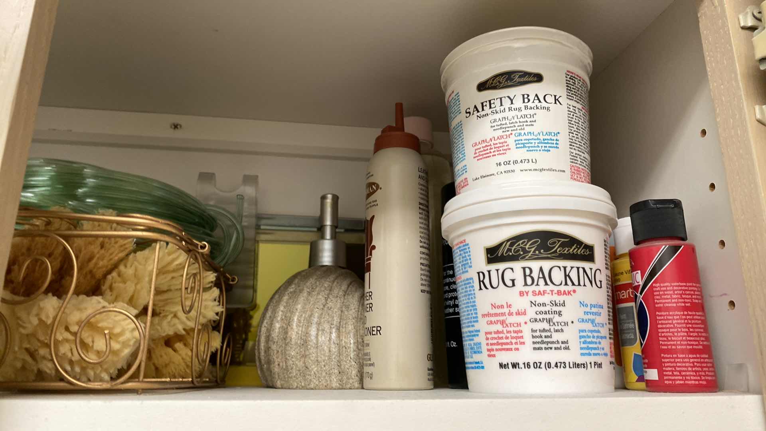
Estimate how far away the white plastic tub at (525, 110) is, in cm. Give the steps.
Edges: (518, 26), (517, 181)
Physical size ≈ 11.9 cm
Apparent size = √((518 - 517)² + (181 - 26)²) = 155 px
Focal length ≈ 540 px
Distance from the camera = focal length × physical size / apparent size = 540 × 11.9 / 155 = 41.5 cm
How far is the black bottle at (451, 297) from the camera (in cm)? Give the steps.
Edges: (445, 186), (458, 388)
Physical size ≈ 17.8 cm
Apparent size = √((458 - 445)² + (388 - 186)²) = 202 px
Distance from the camera = focal length × physical size / apparent size = 540 × 17.8 / 202 = 47.6 cm
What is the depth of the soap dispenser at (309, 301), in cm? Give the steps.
Edges: (324, 194), (324, 389)
Physical size ≈ 17.8 cm
Apparent size = 389 - 194 = 195 px
Distance from the camera = focal length × physical size / apparent size = 540 × 17.8 / 195 = 49.3 cm
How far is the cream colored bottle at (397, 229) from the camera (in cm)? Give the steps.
Edges: (399, 103), (397, 389)
Physical size ≈ 24.8 cm
Apparent size = √((399 - 397)² + (389 - 103)²) = 286 px
Distance from the camera = focal length × physical size / apparent size = 540 × 24.8 / 286 = 46.8 cm
